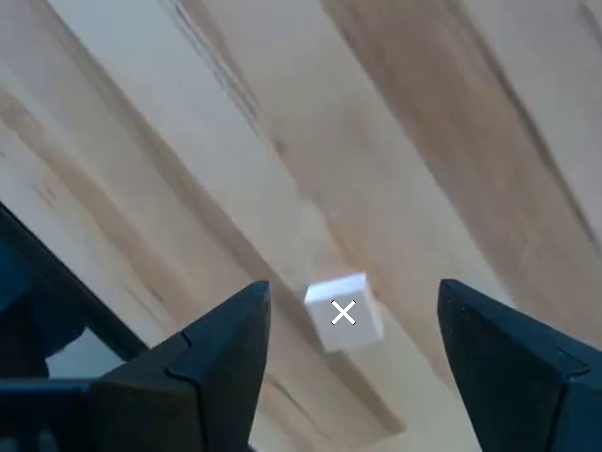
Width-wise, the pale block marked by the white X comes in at 1.4 in.
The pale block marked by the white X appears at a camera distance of 8.2 in.
